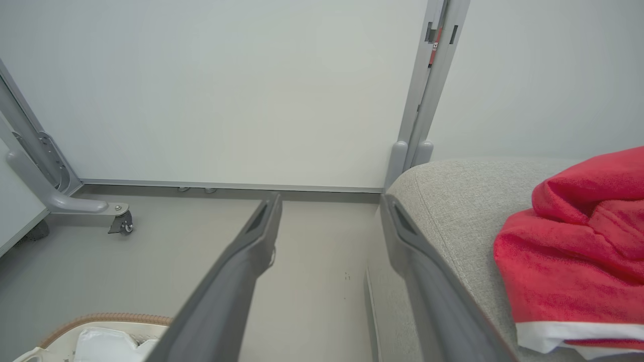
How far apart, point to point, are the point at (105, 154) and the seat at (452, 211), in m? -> ~0.860m
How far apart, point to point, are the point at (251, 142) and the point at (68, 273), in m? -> ~0.545m
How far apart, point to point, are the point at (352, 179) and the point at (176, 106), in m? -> ~0.493m
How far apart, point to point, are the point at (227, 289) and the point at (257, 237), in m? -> ~0.021m
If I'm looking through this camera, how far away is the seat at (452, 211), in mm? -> ~293mm
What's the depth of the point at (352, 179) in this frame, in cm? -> ~72.0cm
